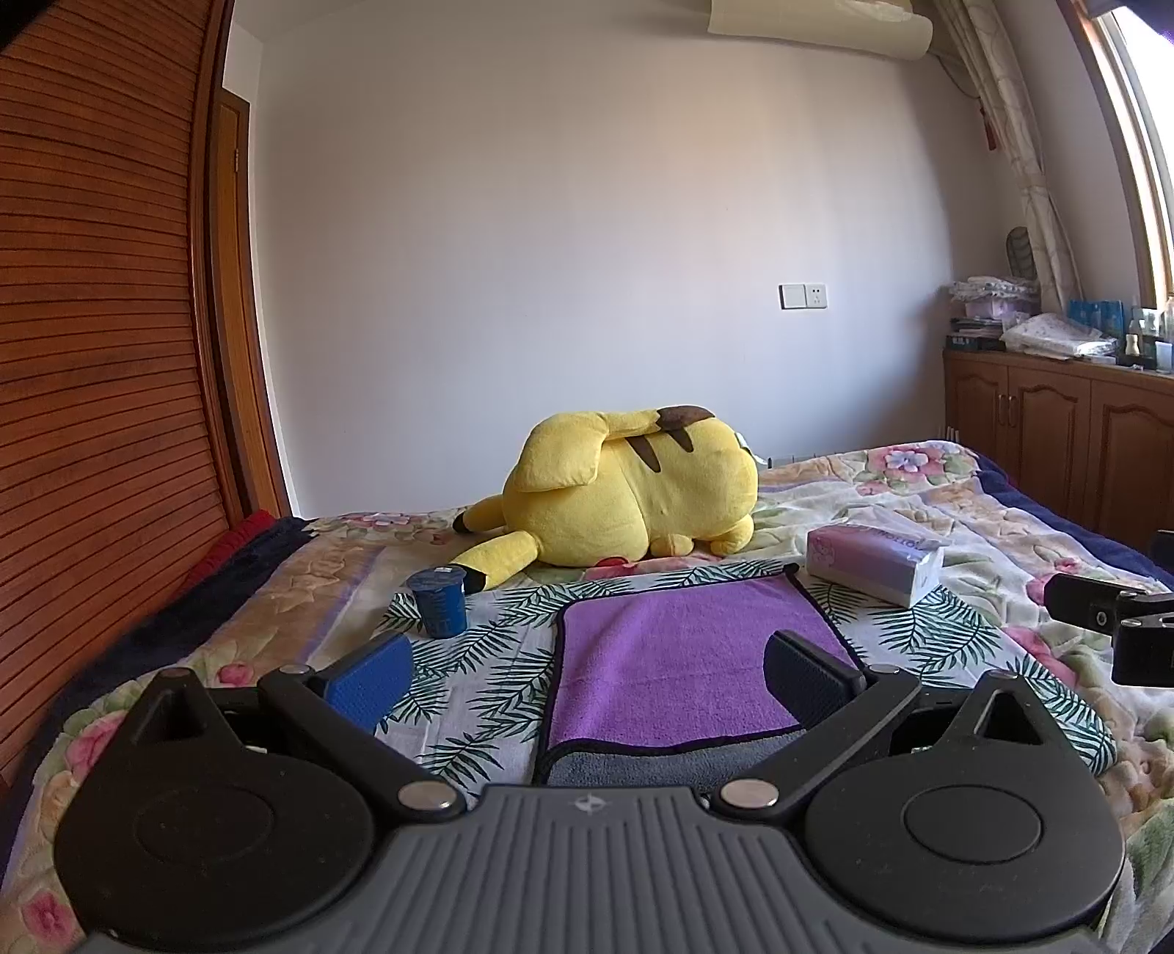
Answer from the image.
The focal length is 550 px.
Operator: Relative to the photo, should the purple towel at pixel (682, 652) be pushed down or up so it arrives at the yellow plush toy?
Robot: Up.
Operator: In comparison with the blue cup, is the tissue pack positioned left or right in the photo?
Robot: Right.
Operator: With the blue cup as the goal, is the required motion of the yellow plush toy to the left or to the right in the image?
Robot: Left.
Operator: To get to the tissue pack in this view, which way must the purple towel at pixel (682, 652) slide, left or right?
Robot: Right.
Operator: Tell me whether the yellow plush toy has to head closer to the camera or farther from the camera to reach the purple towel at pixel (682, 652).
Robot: Closer.
